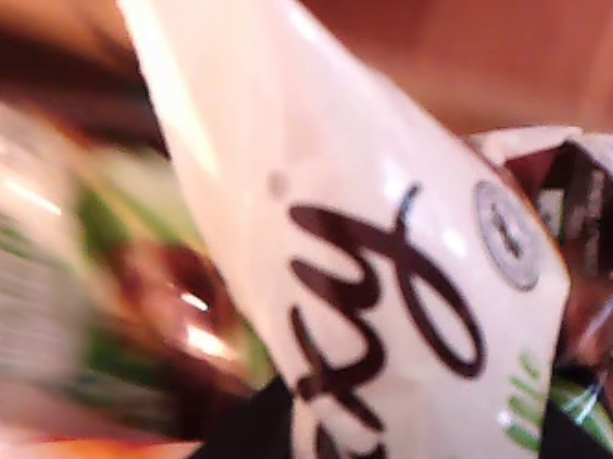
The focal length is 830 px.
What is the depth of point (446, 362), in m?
0.083
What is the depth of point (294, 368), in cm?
8.8
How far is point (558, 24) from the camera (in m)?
0.216
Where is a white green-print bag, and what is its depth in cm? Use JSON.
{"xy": [373, 353], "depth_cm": 8.3}
